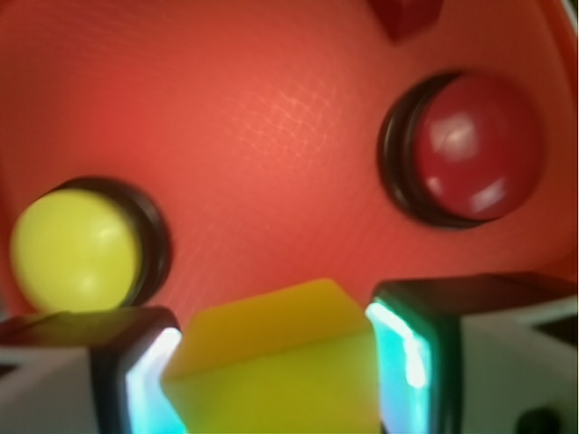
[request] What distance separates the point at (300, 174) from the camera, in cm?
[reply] Roughly 17.6 cm
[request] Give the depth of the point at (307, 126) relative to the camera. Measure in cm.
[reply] Roughly 17.2 cm
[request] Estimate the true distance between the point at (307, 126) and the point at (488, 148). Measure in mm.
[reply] Roughly 93 mm
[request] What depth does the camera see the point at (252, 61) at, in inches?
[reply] Roughly 6.6 in
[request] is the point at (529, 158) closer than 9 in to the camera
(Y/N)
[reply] Y
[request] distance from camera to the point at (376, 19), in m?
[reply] Roughly 0.164 m
